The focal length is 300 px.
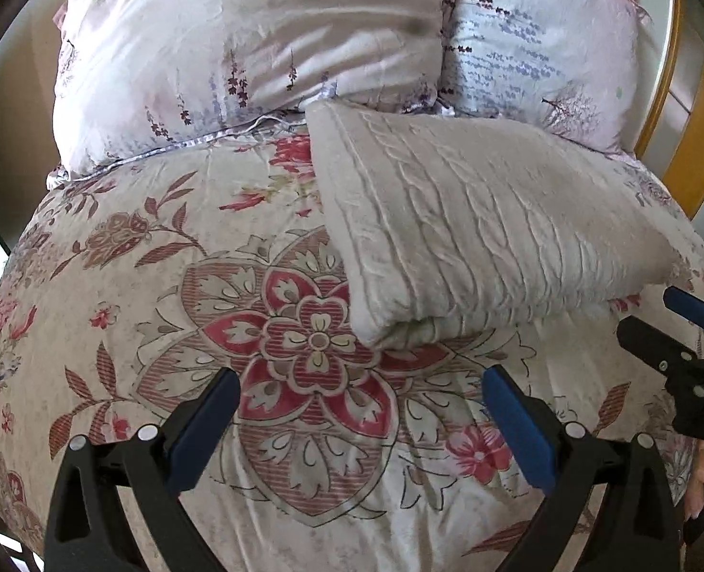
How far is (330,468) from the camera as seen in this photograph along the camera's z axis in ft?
0.33

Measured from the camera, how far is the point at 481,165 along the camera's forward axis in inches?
5.40

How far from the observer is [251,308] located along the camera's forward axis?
14.6 centimetres

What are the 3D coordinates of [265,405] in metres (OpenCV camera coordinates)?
(-0.038, 0.051, 0.116)

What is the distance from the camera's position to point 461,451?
0.335 ft

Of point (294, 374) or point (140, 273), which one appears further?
point (140, 273)

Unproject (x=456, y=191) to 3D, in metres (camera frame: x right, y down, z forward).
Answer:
(0.048, -0.044, 0.124)

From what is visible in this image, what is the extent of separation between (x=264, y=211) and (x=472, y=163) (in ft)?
0.46

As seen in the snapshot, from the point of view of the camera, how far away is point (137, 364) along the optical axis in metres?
0.12

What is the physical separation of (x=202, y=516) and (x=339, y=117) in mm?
231

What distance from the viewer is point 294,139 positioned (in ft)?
0.88

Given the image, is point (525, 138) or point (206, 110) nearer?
point (525, 138)

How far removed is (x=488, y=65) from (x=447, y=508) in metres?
0.44

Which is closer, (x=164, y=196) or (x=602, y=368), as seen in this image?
(x=602, y=368)

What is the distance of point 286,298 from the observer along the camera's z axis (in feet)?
0.49

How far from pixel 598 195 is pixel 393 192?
0.563 feet

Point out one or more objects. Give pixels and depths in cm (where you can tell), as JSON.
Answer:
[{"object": "pale lilac printed pillows", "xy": [249, 58], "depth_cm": 21.0}, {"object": "folded cream cable-knit garment", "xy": [498, 225]}, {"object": "floral red-and-cream bedspread", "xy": [139, 273], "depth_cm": 16.1}]

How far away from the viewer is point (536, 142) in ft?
0.63
